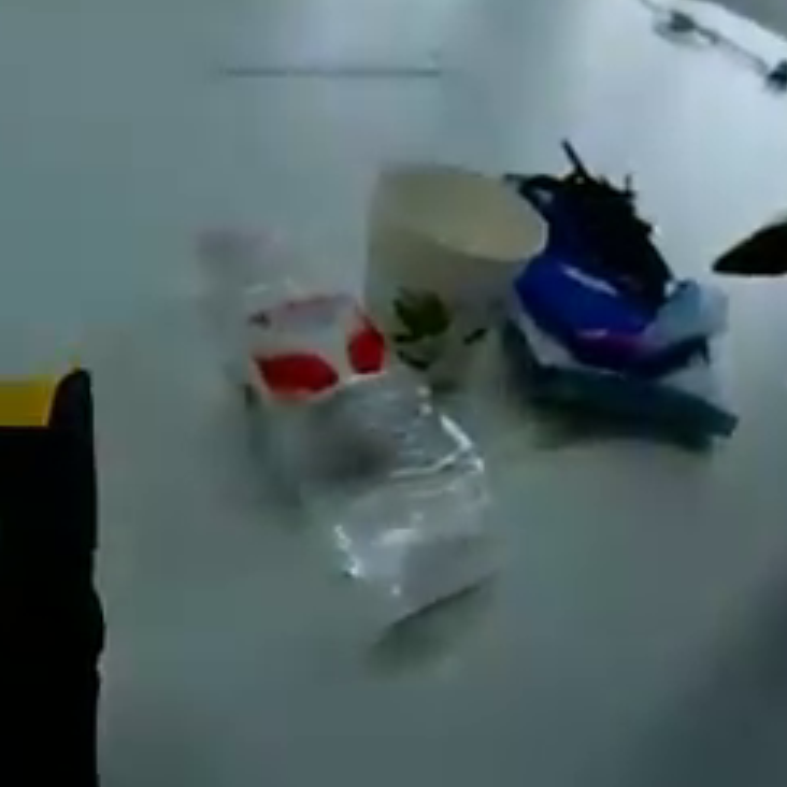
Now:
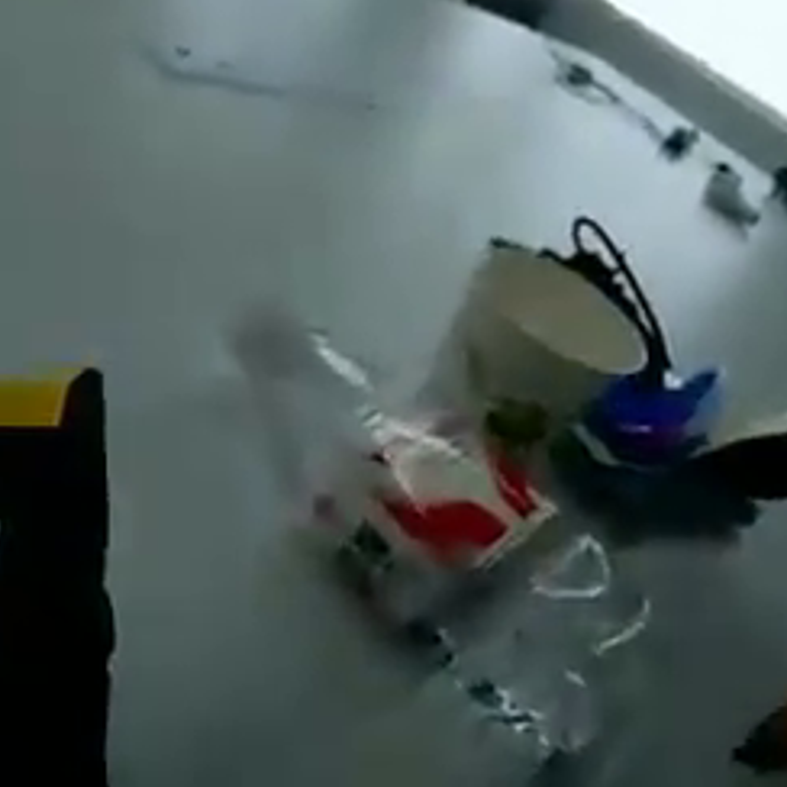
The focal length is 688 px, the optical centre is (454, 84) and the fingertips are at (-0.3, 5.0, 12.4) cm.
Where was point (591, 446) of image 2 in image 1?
[540, 350]
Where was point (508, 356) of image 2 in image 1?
[399, 252]
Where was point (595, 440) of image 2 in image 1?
[550, 345]
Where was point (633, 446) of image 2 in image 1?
[595, 351]
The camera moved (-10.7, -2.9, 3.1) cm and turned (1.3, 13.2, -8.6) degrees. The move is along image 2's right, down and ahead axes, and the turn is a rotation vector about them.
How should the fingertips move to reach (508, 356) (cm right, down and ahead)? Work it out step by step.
Same point in image 1: (399, 252)
Lens distortion: significant, but it mostly cancels in the depth
With the camera's turn undone = (399, 252) rotated by (-1.3, -13.2, 8.6) degrees = (205, 255)
Shift in x = 205 - 508 = -303 px
Pixels from centre = 205 - 454 = -249 px
Depth = (focal length * move right - pixels from centre * move ahead) / shift = (688 * (-10.7) - (-249) * 3.1) / (-303) = (-7361.6 - (-771.9)) / (-303) = -6589.7 / (-303) = 21.7 cm
Right of the camera: about 1.8 cm
Down from the camera: about 9.1 cm
From the fingertips = (right, down, depth) - fingertips = (1.8, 9.1, 21.7) - (-0.3, 5.0, 12.4) = (2.1, 4.1, 9.3) cm
Between the fingers? no
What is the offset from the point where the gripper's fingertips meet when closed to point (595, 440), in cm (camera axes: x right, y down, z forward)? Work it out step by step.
Same point in image 1: (550, 345)
Lens distortion: significant, but it mostly cancels in the depth
With the camera's turn undone = (550, 345) rotated by (-1.3, -13.2, 8.6) degrees = (350, 363)
Shift in x = 350 - 595 = -245 px
Pixels from centre = 350 - 454 = -104 px
Depth = (focal length * move right - pixels from centre * move ahead) / shift = (688 * (-10.7) - (-104) * 3.1) / (-245) = (-7361.6 - (-322.4)) / (-245) = -7039.2 / (-245) = 28.7 cm
Right of the camera: about 6.6 cm
Down from the camera: about 16.7 cm
From the fingertips = (right, down, depth) - fingertips = (6.6, 16.7, 28.7) - (-0.3, 5.0, 12.4) = (6.9, 11.7, 16.3) cm
Between the fingers? no
